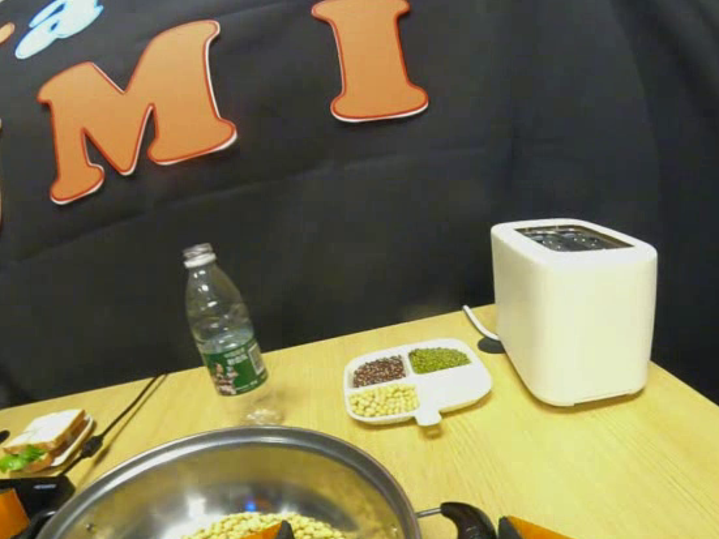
point column 633, row 78 observed depth ... 25.1 in.
depth of point column 384, row 375 ... 18.5 in.
point column 506, row 341 camera distance ... 17.9 in.
distance to point column 427, row 123 minus distance to point column 168, row 411 ... 7.0 in.
point column 144, row 77 depth estimate ... 22.7 in.
point column 506, row 341 to point column 384, row 375 dist ... 5.9 in.
camera-to-point column 187, row 205 distance ... 24.9 in.
